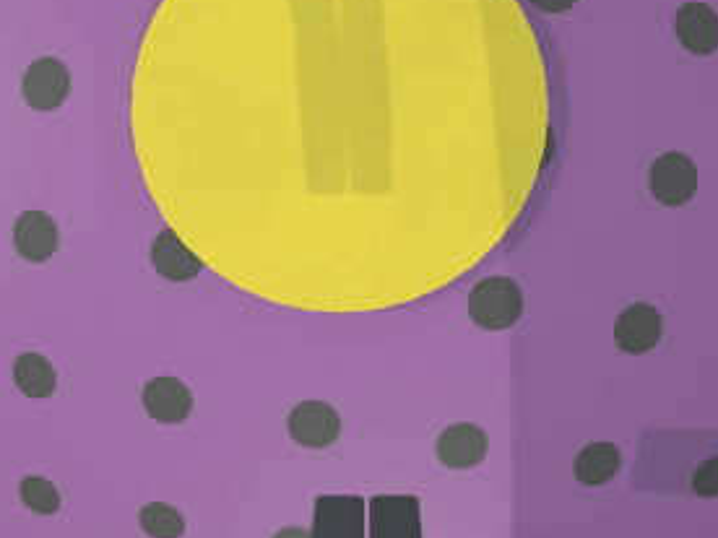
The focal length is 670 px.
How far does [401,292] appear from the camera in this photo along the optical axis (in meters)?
0.15

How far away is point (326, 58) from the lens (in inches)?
5.62

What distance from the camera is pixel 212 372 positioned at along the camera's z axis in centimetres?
16.3

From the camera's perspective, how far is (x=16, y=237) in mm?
156

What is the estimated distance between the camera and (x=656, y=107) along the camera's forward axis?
14.7 centimetres

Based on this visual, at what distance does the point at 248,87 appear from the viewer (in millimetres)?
144

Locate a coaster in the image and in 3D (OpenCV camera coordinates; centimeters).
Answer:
(339,107), at (-0.4, -3.5, 14.5)
